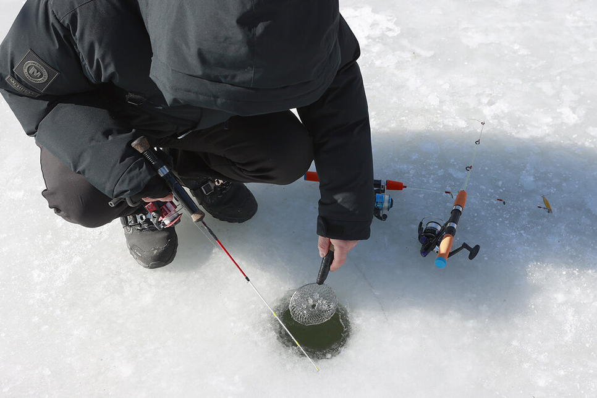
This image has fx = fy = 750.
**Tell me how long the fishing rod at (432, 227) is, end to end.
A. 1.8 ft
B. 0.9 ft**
A.

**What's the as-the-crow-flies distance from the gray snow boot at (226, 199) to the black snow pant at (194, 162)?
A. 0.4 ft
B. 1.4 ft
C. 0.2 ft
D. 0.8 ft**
A.

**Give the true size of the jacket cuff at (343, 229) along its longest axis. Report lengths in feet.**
0.3 ft

